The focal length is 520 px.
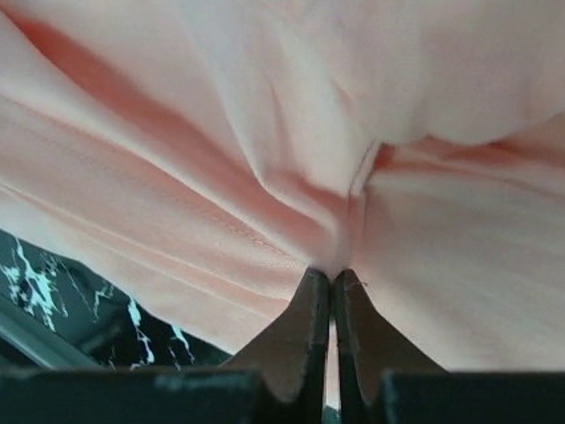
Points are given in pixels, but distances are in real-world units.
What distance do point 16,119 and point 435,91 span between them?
0.172 m

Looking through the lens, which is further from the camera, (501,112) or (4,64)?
(4,64)

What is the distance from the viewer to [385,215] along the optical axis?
145 mm

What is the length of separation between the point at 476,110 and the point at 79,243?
0.185 metres

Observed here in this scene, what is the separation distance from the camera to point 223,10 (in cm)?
14.8

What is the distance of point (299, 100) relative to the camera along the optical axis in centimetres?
14.4

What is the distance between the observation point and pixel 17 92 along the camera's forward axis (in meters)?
0.211

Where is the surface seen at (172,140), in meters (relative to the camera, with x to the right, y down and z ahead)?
(-0.036, -0.024, 0.178)

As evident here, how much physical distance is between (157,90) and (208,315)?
0.286ft

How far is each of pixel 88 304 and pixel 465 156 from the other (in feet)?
0.806

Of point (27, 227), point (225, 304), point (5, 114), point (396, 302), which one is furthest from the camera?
point (27, 227)

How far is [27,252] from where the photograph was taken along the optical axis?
32.7 cm

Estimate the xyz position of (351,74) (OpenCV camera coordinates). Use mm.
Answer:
(17, -34, 129)

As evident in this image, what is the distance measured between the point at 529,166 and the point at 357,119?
0.044 meters

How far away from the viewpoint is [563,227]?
0.379 feet

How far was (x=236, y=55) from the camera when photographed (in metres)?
0.151

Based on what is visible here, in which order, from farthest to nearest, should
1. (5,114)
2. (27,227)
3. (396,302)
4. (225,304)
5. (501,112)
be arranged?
(27,227), (5,114), (225,304), (396,302), (501,112)

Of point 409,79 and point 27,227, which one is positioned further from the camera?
point 27,227

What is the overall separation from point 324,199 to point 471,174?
4.4 centimetres

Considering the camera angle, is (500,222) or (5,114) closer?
(500,222)

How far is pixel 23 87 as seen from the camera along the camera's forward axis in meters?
0.207

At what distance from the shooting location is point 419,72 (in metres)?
0.118

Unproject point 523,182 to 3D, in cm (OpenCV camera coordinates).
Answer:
(5.6, -0.7, 11.5)
